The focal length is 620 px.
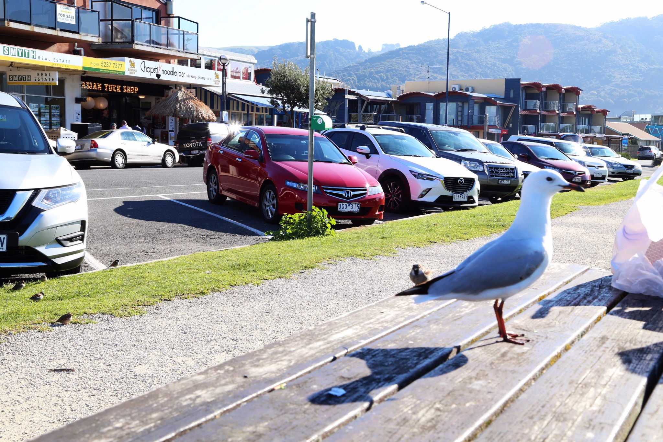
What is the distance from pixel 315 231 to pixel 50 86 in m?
25.0

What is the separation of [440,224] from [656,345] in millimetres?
7654

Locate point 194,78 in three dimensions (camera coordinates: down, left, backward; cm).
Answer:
(-817, 787, -3544)

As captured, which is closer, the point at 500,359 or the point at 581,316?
the point at 500,359

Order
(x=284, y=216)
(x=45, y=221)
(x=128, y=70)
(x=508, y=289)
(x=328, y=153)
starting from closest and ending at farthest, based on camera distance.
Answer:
1. (x=508, y=289)
2. (x=45, y=221)
3. (x=284, y=216)
4. (x=328, y=153)
5. (x=128, y=70)

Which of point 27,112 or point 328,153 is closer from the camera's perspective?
point 27,112

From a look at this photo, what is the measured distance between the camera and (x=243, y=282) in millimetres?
5930

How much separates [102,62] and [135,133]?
7.48m

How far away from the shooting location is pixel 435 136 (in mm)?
15906

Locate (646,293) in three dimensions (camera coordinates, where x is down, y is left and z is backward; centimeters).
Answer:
(37, -162, -319)

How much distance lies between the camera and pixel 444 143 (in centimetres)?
1586

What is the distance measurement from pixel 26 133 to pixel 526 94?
70.7 meters

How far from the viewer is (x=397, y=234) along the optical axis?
8.96 meters

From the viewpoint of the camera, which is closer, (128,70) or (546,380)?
(546,380)

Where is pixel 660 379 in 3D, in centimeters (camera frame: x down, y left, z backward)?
(54, -112, -211)

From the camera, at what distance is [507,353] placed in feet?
7.44

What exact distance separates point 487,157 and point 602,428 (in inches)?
560

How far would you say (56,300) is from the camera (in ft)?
17.4

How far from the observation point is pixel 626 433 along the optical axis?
1.74 meters

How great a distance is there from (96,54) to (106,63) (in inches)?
105

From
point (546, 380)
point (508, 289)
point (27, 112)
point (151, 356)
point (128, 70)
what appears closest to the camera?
point (546, 380)

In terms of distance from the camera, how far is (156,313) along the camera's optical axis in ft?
16.3

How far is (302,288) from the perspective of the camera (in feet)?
19.1
